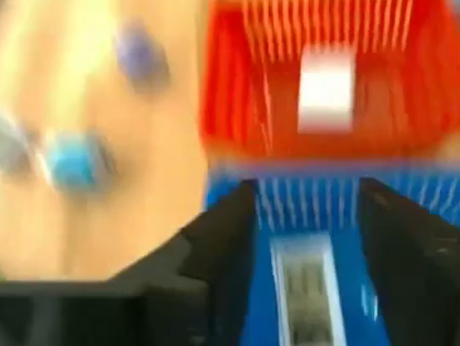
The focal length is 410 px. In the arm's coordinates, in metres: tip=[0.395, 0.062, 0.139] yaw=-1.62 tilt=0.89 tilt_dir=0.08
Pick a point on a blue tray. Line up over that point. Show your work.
Blue tray: at (306, 205)
Spot straight below the gripper: (331, 279)
Error right in the image ≈ -0.010 m
Error up in the image ≈ 0.037 m
Image right, in the arm's axes = (cos(yaw), sin(yaw)) = (cos(-1.62), sin(-1.62)) = (-0.049, -0.999)
Image up, in the arm's axes = (-sin(yaw), cos(yaw)) = (0.999, -0.049)
Move = error right × image right + error up × image up = -0.010 × (-0.049, -0.999) + 0.037 × (0.999, -0.049) = (0.037, 0.008) m
Target = tip + move = (0.395, 0.062) + (0.037, 0.008) = (0.432, 0.070) m
Length of the move = √(0.037² + 0.008²) = 0.038 m
Lined up already (within 0.02 m)? 0.038 ≥ 0.02, so no
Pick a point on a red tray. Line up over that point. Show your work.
Red tray: at (387, 18)
Spot straight below the gripper: (331, 279)
Error right in the image ≈ 0.052 m
Error up in the image ≈ 0.166 m
Image right, in the arm's axes = (cos(yaw), sin(yaw)) = (cos(-1.62), sin(-1.62)) = (-0.049, -0.999)
Image up, in the arm's axes = (-sin(yaw), cos(yaw)) = (0.999, -0.049)
Move = error right × image right + error up × image up = 0.052 × (-0.049, -0.999) + 0.166 × (0.999, -0.049) = (0.163, -0.060) m
Target = tip + move = (0.395, 0.062) + (0.163, -0.060) = (0.558, 0.002) m
Length of the move = √(0.163² + (-0.060)²) = 0.174 m
Lined up already (within 0.02 m)? 0.174 ≥ 0.02, so no
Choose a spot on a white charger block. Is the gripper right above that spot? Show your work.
White charger block: at (328, 66)
Spot straight below the gripper: (331, 279)
Error right in the image ≈ 0.008 m
Error up in the image ≈ 0.133 m
Image right, in the arm's axes = (cos(yaw), sin(yaw)) = (cos(-1.62), sin(-1.62)) = (-0.049, -0.999)
Image up, in the arm's axes = (-sin(yaw), cos(yaw)) = (0.999, -0.049)
Move = error right × image right + error up × image up = 0.008 × (-0.049, -0.999) + 0.133 × (0.999, -0.049) = (0.132, -0.015) m
Target = tip + move = (0.395, 0.062) + (0.132, -0.015) = (0.527, 0.047) m
Length of the move = √(0.132² + (-0.015)²) = 0.133 m
Lined up (within 0.02 m)? 0.133 ≥ 0.02, so no
